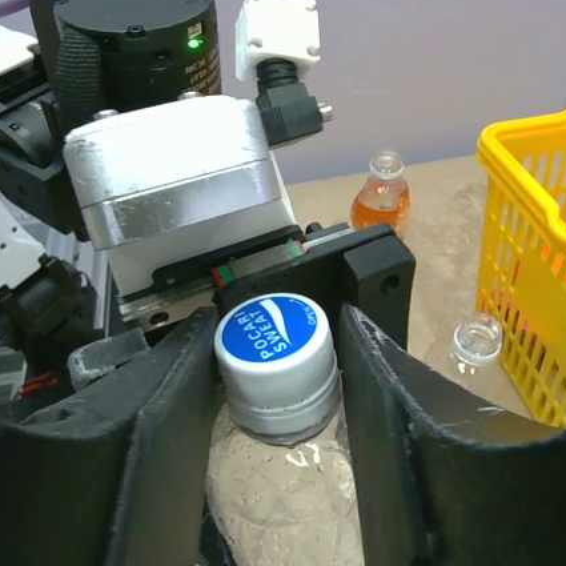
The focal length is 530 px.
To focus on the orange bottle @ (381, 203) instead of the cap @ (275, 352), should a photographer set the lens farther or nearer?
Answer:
Farther
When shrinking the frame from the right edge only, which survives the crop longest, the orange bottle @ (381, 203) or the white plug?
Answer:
The white plug
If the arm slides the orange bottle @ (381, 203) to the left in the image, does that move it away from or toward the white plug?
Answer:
Toward
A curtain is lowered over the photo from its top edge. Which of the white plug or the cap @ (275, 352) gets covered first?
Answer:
The white plug
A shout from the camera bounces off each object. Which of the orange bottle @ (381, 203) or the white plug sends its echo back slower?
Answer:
The orange bottle
